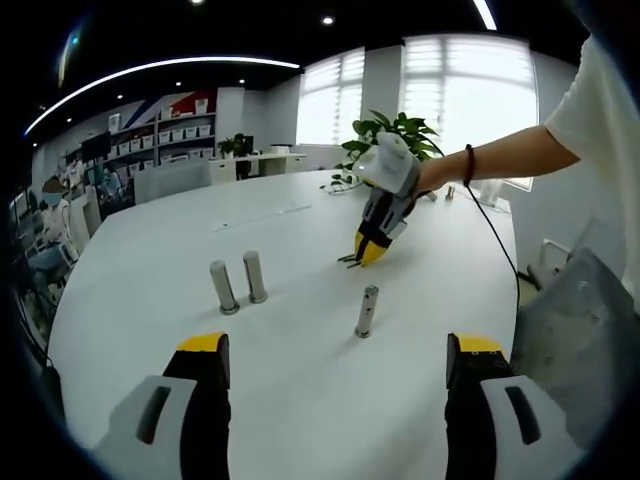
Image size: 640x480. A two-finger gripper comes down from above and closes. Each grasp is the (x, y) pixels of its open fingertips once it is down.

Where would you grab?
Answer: [[207, 291], [238, 282]]

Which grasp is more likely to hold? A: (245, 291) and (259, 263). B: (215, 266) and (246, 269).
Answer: A

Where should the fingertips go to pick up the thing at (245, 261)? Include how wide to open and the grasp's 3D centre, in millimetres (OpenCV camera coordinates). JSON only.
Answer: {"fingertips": [[236, 273], [272, 277]], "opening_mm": 48, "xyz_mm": [-97, 39, 243]}

